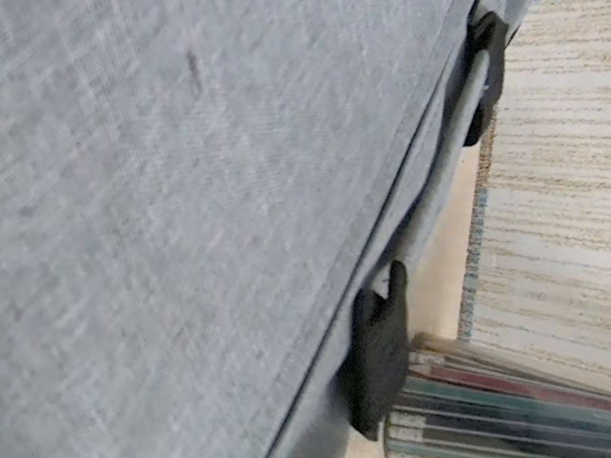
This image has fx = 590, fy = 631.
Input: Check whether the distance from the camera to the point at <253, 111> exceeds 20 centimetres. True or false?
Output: false
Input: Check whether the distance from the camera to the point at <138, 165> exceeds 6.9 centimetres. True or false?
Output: true
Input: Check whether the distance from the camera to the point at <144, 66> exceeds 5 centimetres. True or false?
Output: true
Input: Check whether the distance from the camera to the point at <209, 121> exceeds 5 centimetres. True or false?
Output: true
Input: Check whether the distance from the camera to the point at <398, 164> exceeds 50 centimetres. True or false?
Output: false
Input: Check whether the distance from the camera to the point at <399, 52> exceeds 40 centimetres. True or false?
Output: false
